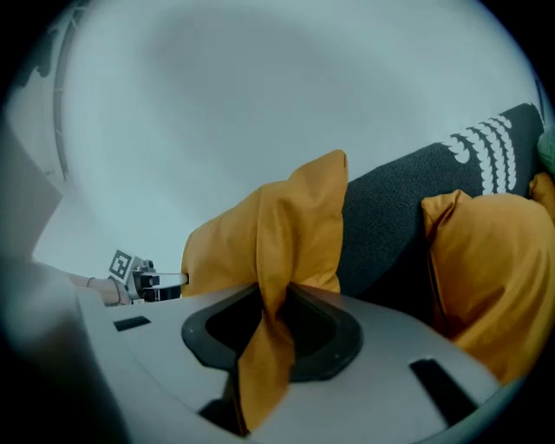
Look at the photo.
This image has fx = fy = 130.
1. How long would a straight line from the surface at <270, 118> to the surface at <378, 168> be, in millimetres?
Around 199 millimetres.
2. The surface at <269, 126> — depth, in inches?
Around 7.4 inches.
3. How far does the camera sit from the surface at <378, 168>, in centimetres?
Around 18.1 centimetres.
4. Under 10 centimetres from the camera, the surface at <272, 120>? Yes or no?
No.
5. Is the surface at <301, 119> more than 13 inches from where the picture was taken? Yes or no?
No.
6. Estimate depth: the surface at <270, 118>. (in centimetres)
Around 18.0 centimetres.
